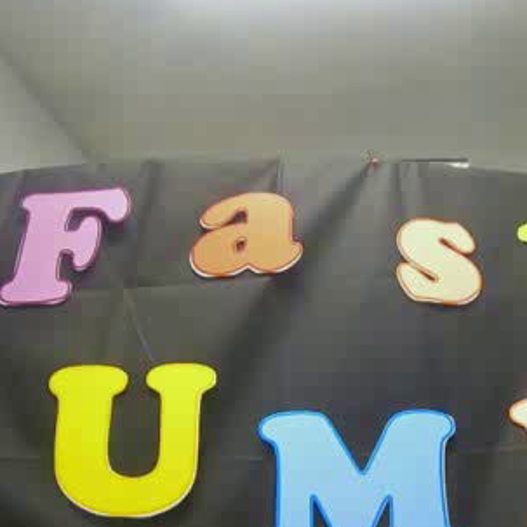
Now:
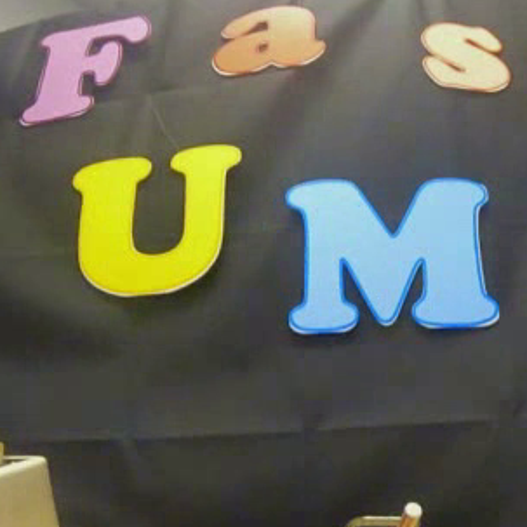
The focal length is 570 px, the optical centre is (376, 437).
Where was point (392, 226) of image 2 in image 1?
[361, 462]
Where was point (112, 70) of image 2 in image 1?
[90, 252]
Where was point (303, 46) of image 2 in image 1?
[280, 247]
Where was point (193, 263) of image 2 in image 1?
[169, 490]
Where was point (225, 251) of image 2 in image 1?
[199, 480]
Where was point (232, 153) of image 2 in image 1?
[207, 375]
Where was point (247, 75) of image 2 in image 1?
[225, 279]
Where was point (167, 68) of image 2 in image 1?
[147, 254]
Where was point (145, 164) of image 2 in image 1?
[121, 376]
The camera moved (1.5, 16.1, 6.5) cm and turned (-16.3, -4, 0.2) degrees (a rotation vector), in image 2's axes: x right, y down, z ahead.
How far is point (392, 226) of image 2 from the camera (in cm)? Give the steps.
Same point in image 1: (361, 462)
Lens distortion: too large to triangulate
Depth ~ 86.0 cm
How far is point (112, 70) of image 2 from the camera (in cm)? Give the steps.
Same point in image 1: (90, 252)
Lens distortion: too large to triangulate
Depth ~ 87.4 cm
